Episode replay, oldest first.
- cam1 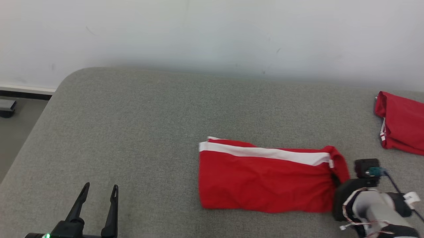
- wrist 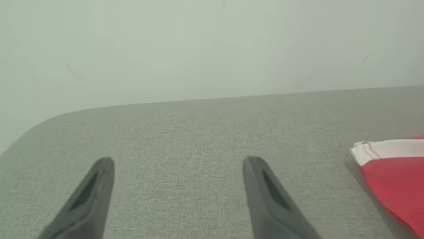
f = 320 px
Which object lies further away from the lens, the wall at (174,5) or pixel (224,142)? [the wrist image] The wall at (174,5) is further away.
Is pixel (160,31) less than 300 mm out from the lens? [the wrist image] no
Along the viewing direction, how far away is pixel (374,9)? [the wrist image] I'd estimate 639 mm.
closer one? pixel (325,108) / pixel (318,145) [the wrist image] Pixel (318,145) is closer to the camera.
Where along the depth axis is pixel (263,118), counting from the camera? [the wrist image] 426 mm or so.
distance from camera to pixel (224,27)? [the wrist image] Roughly 641 mm from the viewpoint.
